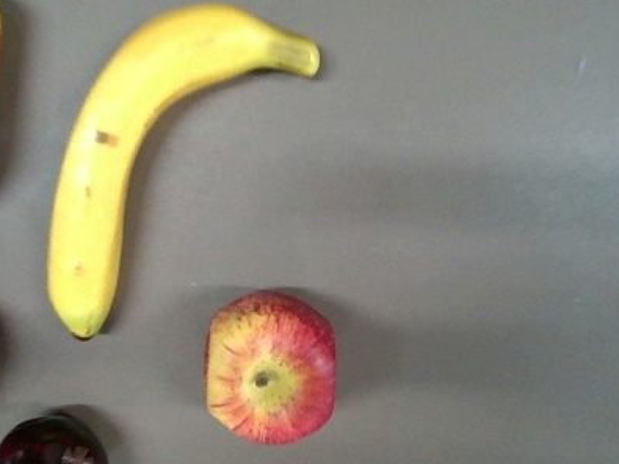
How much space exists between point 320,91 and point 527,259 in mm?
143

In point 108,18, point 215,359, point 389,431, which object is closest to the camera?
point 215,359

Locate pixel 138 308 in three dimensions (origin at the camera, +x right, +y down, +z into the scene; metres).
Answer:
(-0.095, 0.043, 0.331)

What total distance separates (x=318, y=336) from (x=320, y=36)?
0.15 metres

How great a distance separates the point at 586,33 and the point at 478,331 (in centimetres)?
16.3

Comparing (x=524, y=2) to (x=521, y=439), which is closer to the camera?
(x=524, y=2)

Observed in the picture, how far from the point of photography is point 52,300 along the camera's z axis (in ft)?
0.98

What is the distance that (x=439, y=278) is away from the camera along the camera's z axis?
0.34m

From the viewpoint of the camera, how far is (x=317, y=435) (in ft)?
1.12

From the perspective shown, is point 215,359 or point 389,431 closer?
point 215,359

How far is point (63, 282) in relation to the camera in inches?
11.54

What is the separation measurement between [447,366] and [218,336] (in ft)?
0.45

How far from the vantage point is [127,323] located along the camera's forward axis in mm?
332

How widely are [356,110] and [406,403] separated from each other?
0.16 meters

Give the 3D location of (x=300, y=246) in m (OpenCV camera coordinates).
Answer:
(-0.006, 0.009, 0.331)

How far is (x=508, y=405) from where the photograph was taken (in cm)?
34.3

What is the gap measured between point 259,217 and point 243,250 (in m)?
0.02

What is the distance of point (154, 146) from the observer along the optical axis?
323mm

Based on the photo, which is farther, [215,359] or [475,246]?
[475,246]

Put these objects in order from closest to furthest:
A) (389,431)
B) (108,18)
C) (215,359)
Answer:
1. (215,359)
2. (108,18)
3. (389,431)

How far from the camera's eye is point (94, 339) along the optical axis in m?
0.33

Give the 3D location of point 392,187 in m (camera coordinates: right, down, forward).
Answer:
(0.043, -0.023, 0.330)

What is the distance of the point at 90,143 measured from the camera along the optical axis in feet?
0.93
